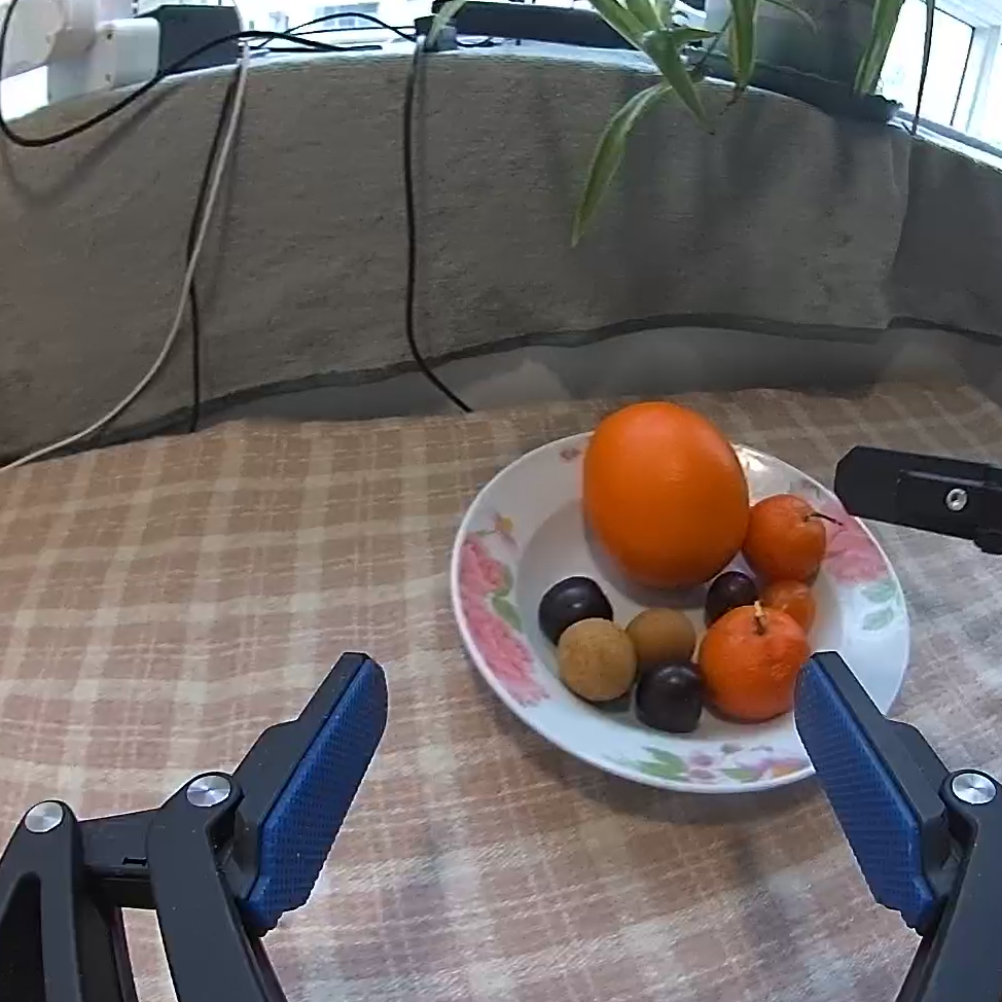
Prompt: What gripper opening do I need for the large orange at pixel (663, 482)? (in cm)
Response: 6.4 cm.

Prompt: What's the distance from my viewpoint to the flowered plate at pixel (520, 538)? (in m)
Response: 0.253 m.

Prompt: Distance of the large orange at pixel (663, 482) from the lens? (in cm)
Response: 23.1 cm.

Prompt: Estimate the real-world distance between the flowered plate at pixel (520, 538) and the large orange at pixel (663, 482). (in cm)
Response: 6.3 cm.

